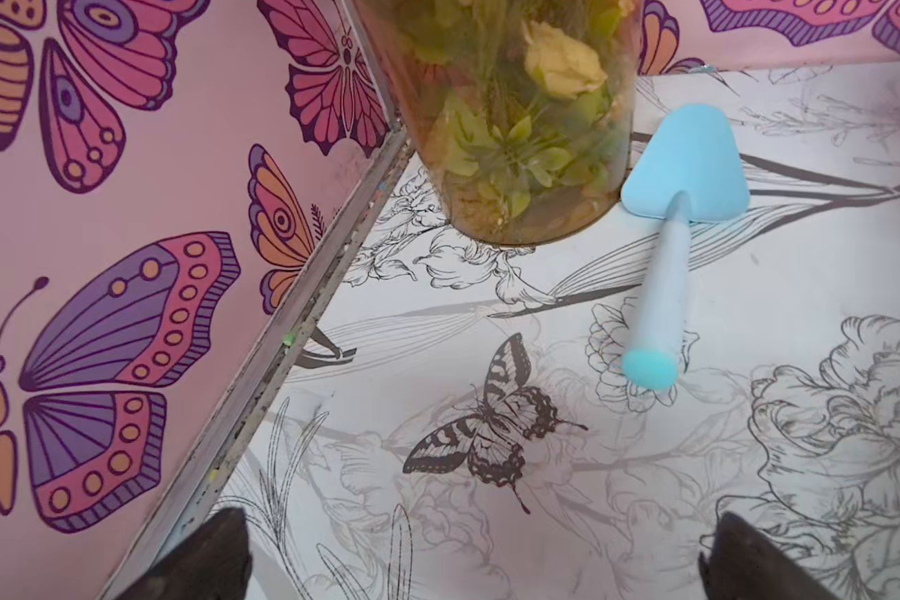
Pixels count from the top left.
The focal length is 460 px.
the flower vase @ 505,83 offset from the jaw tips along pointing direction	18.9 centimetres
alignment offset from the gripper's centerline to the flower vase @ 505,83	1.3 centimetres to the right and 6.3 centimetres up
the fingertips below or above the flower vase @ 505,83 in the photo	below
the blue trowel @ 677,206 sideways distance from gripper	11.8 centimetres to the right
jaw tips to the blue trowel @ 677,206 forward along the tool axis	20.1 centimetres
